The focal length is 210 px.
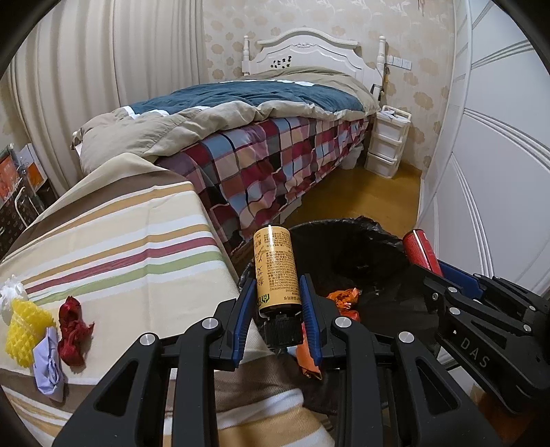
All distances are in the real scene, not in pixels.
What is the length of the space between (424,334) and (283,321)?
224mm

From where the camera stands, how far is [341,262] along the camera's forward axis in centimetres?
34.9

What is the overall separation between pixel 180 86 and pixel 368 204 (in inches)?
83.05

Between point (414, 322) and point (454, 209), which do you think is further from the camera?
point (454, 209)

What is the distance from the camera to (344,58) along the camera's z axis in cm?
134.6

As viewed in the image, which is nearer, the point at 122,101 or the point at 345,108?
the point at 345,108

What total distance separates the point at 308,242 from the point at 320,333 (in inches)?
9.84

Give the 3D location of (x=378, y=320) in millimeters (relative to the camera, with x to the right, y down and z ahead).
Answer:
(160, 140, 281)

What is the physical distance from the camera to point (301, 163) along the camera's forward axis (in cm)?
79.9

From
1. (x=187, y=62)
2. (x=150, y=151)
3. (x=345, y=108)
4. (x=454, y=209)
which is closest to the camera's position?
(x=150, y=151)

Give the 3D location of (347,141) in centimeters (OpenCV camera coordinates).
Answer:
(44.4, -55.5, 117.8)

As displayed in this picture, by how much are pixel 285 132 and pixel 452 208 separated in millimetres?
643

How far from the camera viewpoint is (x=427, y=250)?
13.7cm

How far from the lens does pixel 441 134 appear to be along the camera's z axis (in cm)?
115.6

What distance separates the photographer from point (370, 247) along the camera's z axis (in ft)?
1.026

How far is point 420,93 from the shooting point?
3.914 feet

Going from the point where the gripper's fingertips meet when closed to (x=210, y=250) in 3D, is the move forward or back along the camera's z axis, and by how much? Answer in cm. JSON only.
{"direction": "forward", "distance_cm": 5.2}

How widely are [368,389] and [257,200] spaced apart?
0.619 meters

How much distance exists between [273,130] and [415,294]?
0.566 metres

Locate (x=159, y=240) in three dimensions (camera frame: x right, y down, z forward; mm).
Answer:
(-116, 10, 187)

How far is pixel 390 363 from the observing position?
0.060 m

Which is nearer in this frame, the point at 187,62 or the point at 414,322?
the point at 414,322

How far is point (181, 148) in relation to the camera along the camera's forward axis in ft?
1.271

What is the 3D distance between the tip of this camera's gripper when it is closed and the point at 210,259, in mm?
72

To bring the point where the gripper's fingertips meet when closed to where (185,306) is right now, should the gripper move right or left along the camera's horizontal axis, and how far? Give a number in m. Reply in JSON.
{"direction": "left", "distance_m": 0.068}

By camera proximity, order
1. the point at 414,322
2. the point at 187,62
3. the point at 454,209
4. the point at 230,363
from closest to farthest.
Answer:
the point at 230,363 → the point at 414,322 → the point at 454,209 → the point at 187,62

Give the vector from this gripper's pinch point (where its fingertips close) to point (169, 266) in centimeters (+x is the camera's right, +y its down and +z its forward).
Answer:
(-9.2, -0.4, 3.5)
